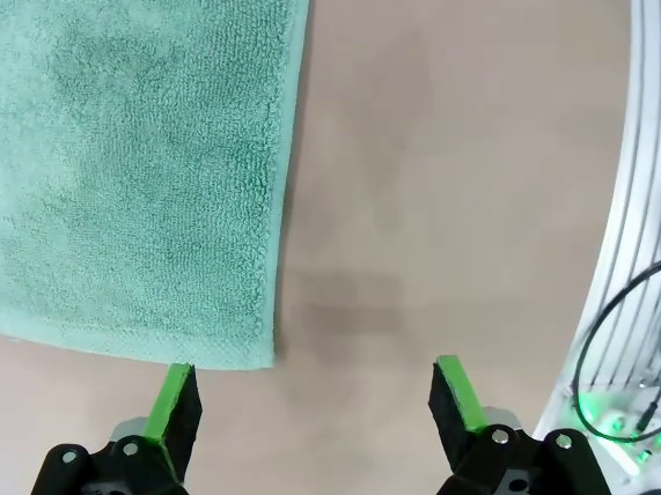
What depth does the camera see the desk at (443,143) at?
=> I'd say 169 millimeters.
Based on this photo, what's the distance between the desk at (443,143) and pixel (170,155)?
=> Approximately 115 millimeters.
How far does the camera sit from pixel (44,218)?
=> 169 millimeters from the camera.
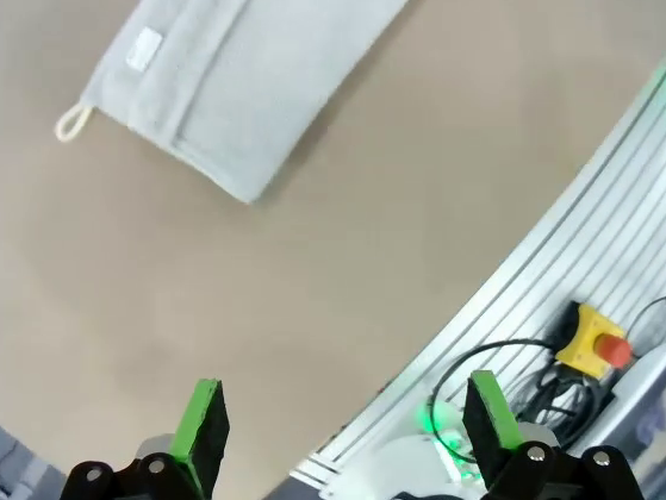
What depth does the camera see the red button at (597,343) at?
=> I'd say 471 millimeters.
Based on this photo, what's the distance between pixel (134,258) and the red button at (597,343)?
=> Approximately 532 millimeters.
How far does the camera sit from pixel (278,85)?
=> 301 millimeters from the camera.
